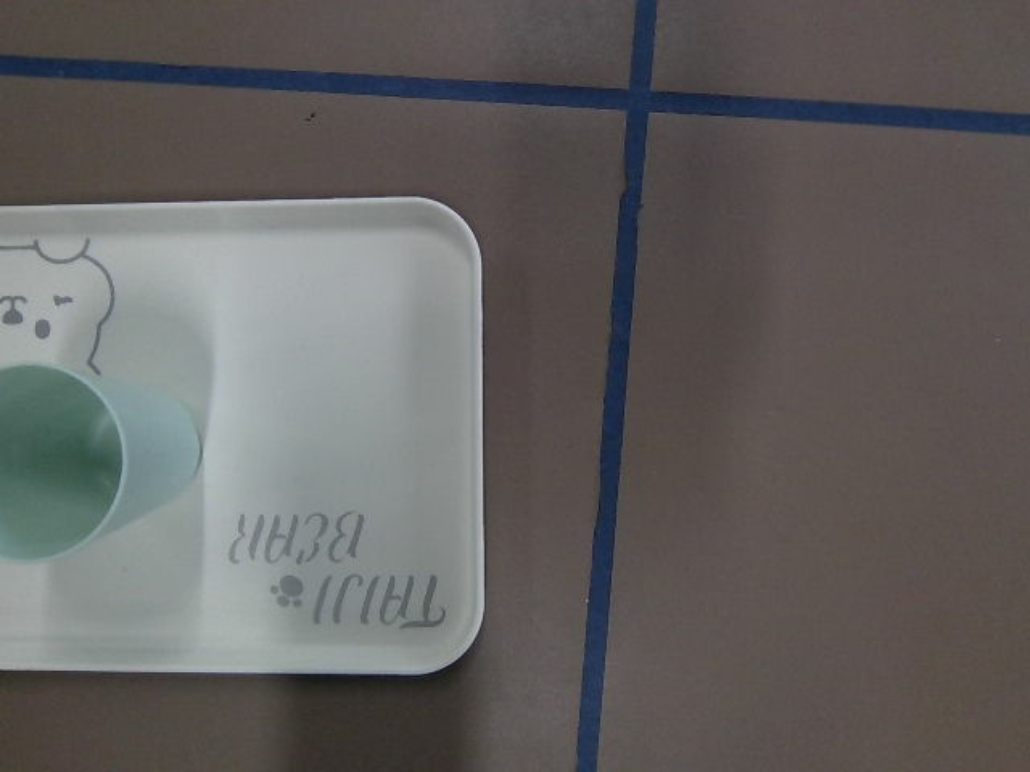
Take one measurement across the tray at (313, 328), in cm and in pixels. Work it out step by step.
Actual size ≈ 22.4 cm
Edges: (242, 201), (242, 671)
Size in pixels = 671 − 201 = 470 px
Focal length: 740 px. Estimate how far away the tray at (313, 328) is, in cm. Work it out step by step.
Depth = focal length × actual size ÷ size in pixels = 740 × 22.4 ÷ 470 = 35.3 cm
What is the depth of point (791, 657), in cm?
34.7
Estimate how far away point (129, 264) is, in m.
0.363
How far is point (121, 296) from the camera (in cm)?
36.3
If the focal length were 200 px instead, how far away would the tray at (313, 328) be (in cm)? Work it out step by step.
Depth = focal length × actual size ÷ size in pixels = 200 × 22.4 ÷ 470 = 9.5 cm
